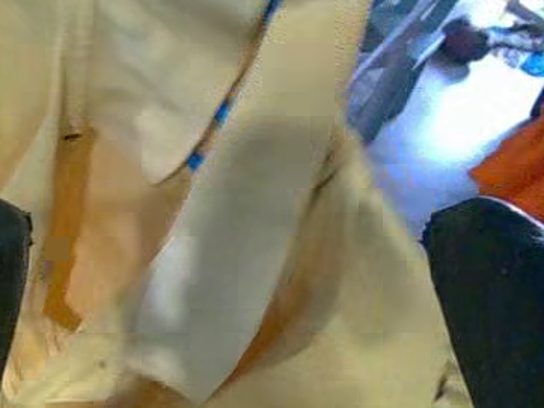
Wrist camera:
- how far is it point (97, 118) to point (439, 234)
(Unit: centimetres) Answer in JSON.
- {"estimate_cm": 15.5}
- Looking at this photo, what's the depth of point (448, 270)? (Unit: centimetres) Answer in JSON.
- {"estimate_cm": 10.1}
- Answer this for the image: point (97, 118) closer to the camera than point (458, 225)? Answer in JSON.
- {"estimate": false}
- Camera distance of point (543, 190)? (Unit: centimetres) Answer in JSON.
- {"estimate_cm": 75.1}
